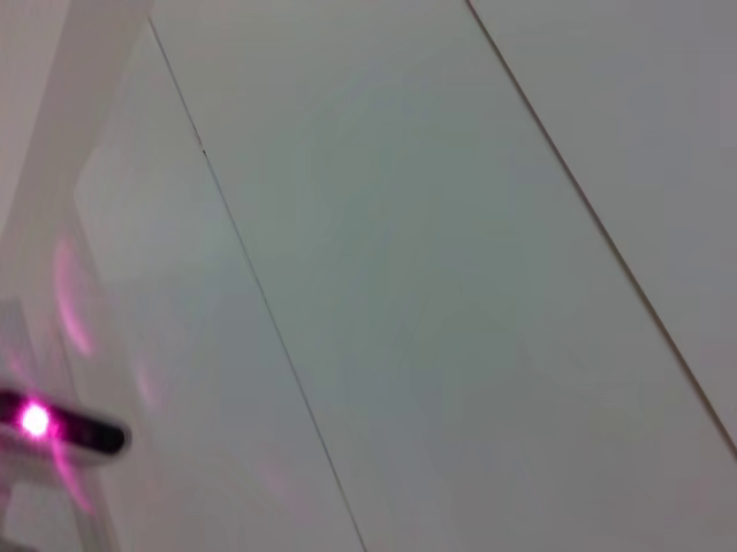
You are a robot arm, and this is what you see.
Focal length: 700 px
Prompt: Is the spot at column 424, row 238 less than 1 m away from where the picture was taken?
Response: Yes.

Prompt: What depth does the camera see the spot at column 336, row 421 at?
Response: Around 0.669 m.

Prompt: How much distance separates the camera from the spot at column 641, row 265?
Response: Around 0.441 m.

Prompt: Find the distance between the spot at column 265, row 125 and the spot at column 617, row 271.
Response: Around 0.400 m.

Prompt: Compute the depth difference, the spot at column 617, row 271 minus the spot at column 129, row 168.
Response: Around -0.494 m.

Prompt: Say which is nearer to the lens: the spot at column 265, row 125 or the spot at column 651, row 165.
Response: The spot at column 651, row 165.

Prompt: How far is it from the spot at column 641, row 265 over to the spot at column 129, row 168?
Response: Around 0.726 m.

